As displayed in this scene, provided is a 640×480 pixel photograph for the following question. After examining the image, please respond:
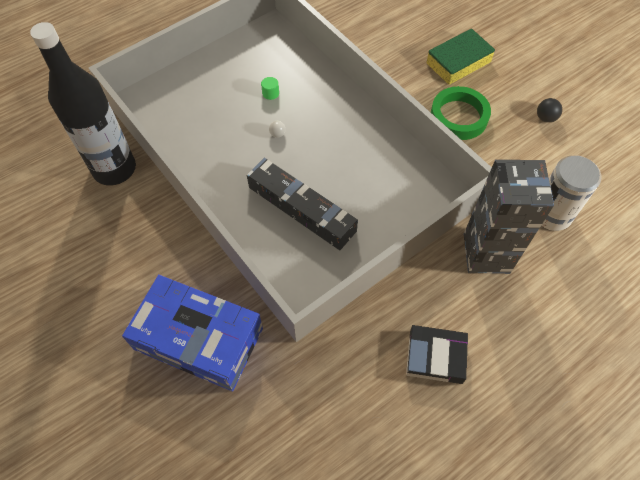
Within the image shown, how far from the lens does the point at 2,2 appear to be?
123.6 centimetres

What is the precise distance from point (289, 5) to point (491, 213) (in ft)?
2.043

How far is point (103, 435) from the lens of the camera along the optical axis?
0.824 m

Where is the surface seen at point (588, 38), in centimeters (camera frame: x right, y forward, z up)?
(52.7, 118.1, 39.6)

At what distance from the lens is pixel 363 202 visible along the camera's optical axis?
3.275 ft

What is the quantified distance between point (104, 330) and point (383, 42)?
742mm

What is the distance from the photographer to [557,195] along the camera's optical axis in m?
0.899

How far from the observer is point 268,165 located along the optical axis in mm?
986

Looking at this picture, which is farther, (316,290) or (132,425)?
(316,290)

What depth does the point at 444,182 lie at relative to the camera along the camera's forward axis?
1.016 metres

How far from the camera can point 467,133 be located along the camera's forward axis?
41.23 inches

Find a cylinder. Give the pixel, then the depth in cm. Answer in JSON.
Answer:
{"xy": [270, 88], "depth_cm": 108.1}

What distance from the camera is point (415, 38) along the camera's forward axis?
1183mm

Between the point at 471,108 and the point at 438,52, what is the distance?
125 mm

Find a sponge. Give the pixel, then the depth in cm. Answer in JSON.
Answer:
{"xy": [460, 56], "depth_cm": 111.4}

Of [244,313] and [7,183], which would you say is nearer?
[244,313]

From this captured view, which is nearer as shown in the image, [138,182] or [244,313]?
[244,313]

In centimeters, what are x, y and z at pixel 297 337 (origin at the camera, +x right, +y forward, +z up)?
(-3.3, 87.3, -14.1)

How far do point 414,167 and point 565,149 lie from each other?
0.270m
